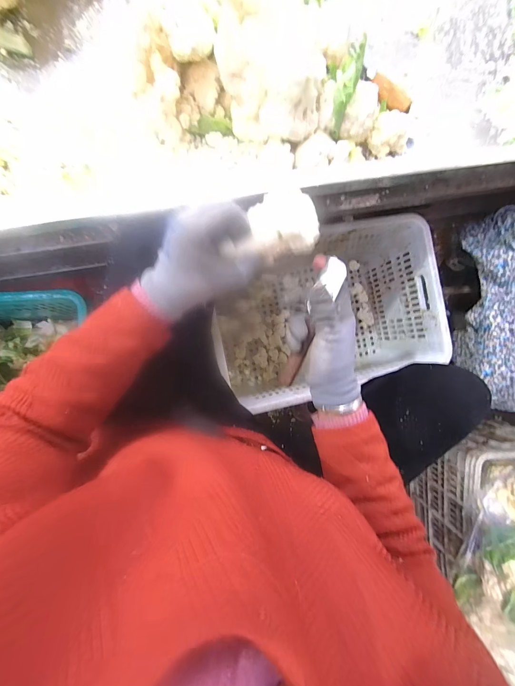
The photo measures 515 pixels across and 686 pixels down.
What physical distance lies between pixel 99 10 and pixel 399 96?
0.545 metres

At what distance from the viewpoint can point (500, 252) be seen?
1.929ft

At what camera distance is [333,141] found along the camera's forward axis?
18.55 inches

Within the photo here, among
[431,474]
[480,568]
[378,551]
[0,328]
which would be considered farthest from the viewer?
[431,474]

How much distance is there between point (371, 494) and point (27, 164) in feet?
2.166

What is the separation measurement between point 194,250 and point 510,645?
2.747ft

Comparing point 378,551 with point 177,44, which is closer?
point 378,551

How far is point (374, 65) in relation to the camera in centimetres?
54.5

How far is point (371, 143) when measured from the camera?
511mm

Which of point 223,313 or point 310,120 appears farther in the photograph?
point 223,313

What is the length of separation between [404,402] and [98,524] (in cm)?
42.5

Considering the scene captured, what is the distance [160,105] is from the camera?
1.436ft

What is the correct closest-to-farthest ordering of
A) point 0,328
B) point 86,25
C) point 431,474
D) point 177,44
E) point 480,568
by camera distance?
point 177,44 → point 86,25 → point 480,568 → point 0,328 → point 431,474

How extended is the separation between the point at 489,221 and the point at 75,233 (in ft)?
2.725

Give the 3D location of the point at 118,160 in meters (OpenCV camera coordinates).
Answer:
(-0.219, -0.289, 0.454)

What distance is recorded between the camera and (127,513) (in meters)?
0.171

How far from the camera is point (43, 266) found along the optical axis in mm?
552

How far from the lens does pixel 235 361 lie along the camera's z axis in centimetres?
83.0

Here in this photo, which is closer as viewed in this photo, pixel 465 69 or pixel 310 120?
pixel 310 120

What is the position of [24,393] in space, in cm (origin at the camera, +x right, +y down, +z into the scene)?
(-21.9, 4.7, 27.1)

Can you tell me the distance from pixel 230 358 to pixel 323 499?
0.629m

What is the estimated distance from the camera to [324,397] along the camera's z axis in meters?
0.327

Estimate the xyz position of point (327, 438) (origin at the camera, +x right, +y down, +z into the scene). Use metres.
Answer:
(0.083, 0.113, 0.340)
